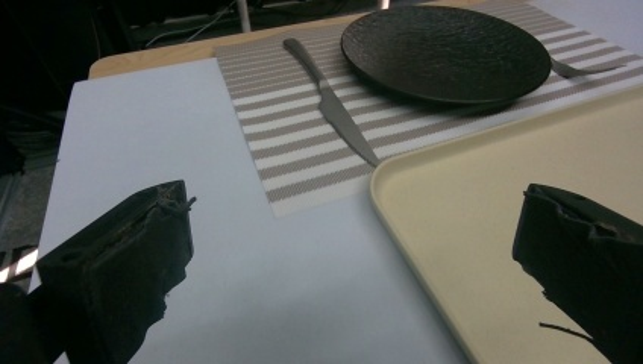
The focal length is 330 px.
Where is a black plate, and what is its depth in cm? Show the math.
Pixel: (448, 55)
Opposite edges: (341, 44), (549, 63)
Apparent size = √((549 − 341)² + (63 − 44)²) = 209 px
Actual size ≈ 20.4 cm
Distance from the camera = focal length × actual size ÷ apparent size = 330 × 20.4 ÷ 209 = 32.2 cm
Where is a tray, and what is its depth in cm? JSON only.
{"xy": [448, 188], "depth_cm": 23.6}
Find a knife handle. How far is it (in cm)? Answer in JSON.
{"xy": [293, 46], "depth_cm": 37.9}
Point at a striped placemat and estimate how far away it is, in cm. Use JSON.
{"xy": [311, 170], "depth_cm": 25.3}
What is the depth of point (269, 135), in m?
0.281
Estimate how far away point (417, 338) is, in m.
0.172
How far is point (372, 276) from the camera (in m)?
0.195
